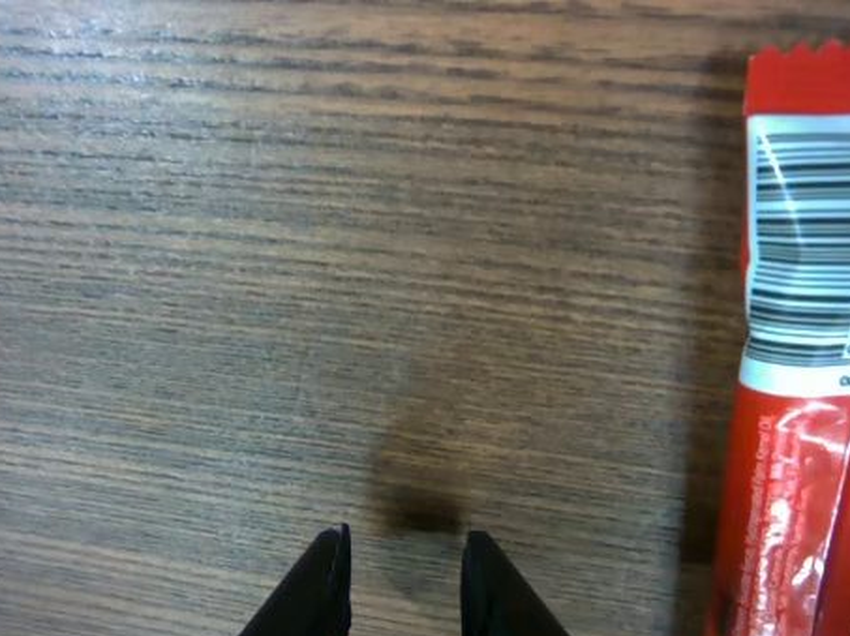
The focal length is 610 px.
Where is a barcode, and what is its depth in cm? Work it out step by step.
Pixel: (830, 162)
Edge pixels: (821, 394), (830, 116)
Span in pixels = √((830 - 821)² + (394 - 116)²) = 278 px
Actual span ≈ 3.2 cm
Distance = focal length · actual span / span in pixels = 610 · 3.2 / 278 = 7.0 cm
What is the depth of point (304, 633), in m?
0.063
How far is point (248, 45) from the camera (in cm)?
8.1
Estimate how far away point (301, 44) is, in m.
0.080
